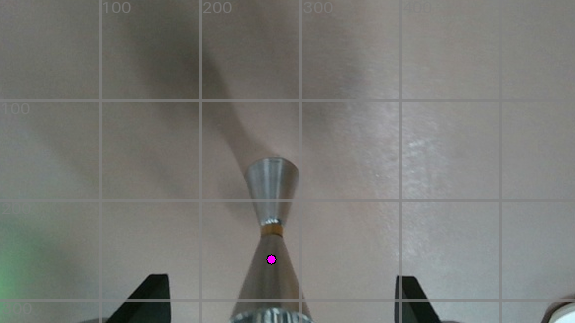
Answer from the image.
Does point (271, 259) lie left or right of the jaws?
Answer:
Left
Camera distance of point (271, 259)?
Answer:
221 mm
